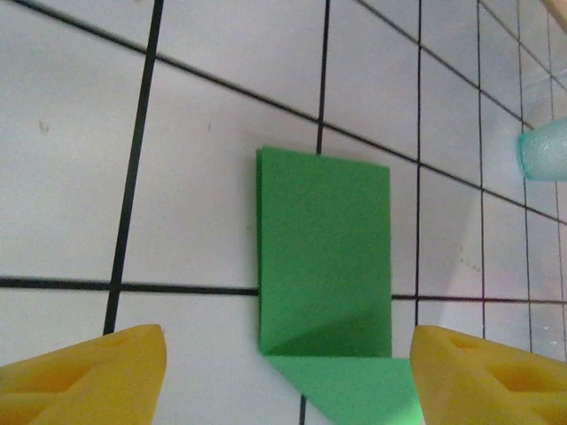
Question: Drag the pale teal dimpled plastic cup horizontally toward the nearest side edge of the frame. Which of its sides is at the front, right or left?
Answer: right

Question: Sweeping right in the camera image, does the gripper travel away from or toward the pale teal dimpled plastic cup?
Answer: toward

